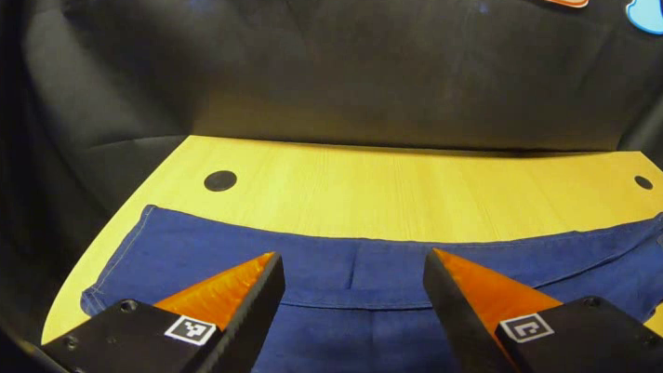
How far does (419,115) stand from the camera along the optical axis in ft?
1.505

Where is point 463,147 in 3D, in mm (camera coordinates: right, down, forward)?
(242, -75, 503)

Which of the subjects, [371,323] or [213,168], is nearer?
[371,323]

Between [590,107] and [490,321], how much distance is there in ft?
1.972

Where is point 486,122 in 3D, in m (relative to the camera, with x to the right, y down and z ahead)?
(0.270, -0.118, 0.455)

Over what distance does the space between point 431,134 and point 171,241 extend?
1.464 ft

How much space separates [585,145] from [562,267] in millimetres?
403

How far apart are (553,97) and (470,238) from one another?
13.32 inches

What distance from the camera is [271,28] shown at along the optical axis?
1.202 ft

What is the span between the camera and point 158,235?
347mm

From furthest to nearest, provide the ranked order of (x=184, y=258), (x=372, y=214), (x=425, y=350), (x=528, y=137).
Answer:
(x=528, y=137), (x=372, y=214), (x=184, y=258), (x=425, y=350)

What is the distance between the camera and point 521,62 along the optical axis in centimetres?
36.4

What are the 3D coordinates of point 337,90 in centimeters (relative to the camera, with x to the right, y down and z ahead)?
(0.7, -16.8, 43.9)

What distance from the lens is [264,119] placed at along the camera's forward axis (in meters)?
0.509

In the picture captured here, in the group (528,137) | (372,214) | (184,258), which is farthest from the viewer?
(528,137)

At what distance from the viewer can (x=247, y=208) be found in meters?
0.409

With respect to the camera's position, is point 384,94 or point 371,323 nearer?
point 371,323

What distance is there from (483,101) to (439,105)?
0.077 metres

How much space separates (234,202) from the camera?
0.421 metres

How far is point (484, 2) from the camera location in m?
0.300

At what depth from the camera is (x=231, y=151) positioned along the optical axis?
54.0 centimetres

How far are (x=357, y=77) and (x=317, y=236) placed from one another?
0.874ft
